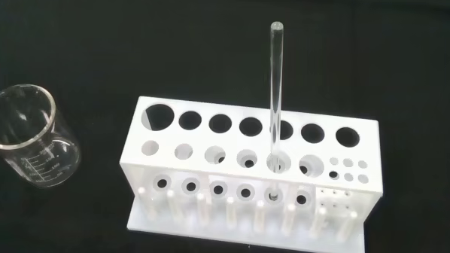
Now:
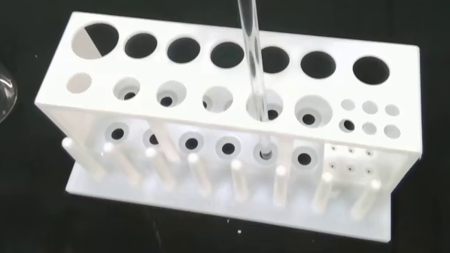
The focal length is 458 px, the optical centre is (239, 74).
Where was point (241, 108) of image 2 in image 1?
[263, 164]
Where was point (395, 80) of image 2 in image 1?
[363, 144]
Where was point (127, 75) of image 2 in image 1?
[183, 142]
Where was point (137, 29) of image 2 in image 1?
[186, 109]
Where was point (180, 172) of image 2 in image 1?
[211, 212]
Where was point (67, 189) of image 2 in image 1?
[128, 227]
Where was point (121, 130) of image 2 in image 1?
[165, 181]
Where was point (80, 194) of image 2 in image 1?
[138, 230]
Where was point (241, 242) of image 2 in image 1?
out of view
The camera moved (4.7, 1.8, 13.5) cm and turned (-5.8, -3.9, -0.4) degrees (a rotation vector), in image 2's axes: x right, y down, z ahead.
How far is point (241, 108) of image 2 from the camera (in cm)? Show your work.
Same point in image 1: (263, 164)
Lens distortion: small
Without the rotation = (263, 164) rotated by (5.8, 3.9, 0.4) degrees = (293, 117)
Shift in x = 293 - 241 = 52 px
Pixels from centre = 293 - 239 = 54 px
Depth = (focal length * move right - pixels from centre * move ahead) / shift = (458 * 4.7 - 54 * 13.5) / 52 = (2152.6 - 729) / 52 = 1423.6 / 52 = 27.4 cm
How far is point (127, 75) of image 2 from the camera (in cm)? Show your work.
Same point in image 1: (183, 142)
Lens distortion: small
Without the rotation = (183, 142) rotated by (5.8, 3.9, 0.4) degrees = (215, 95)
Shift in x = 215 - 127 = 88 px
Pixels from centre = 215 - 239 = -24 px
Depth = (focal length * move right - pixels from centre * move ahead) / shift = (458 * 4.7 - (-24) * 13.5) / 88 = (2152.6 - (-324)) / 88 = 2476.6 / 88 = 28.1 cm
